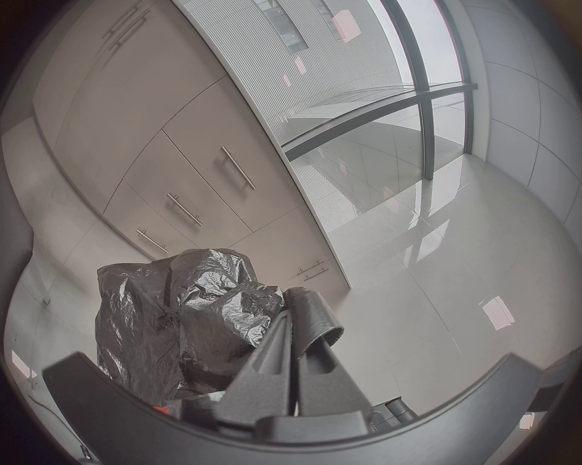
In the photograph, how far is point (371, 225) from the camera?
1269 millimetres

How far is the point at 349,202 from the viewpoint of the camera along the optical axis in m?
1.27

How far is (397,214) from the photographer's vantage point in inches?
47.11

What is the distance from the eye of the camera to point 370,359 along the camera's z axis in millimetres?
678

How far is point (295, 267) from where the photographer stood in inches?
30.25

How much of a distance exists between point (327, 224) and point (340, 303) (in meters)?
0.68

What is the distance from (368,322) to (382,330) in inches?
3.94

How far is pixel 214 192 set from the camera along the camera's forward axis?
45.0 cm

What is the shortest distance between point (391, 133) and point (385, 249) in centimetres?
87.4

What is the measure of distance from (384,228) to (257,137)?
3.920ft

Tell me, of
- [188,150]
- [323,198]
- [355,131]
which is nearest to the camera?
[188,150]

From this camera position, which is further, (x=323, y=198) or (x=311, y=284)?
(x=323, y=198)

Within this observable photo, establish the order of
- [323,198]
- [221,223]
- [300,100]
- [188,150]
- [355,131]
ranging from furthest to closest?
[323,198], [355,131], [300,100], [221,223], [188,150]

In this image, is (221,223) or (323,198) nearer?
(221,223)

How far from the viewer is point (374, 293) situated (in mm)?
919

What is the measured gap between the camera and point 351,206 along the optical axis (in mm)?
1300

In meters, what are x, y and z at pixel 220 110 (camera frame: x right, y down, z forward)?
(-0.179, -0.309, 0.310)

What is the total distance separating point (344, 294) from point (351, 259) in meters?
0.28

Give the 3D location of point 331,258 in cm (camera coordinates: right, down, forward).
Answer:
(20.1, 12.6, 78.0)

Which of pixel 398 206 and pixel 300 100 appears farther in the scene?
pixel 398 206

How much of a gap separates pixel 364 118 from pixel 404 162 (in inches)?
26.07

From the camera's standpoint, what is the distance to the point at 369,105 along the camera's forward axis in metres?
0.76

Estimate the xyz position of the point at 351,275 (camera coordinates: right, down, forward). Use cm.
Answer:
(43.7, 30.8, 108.5)
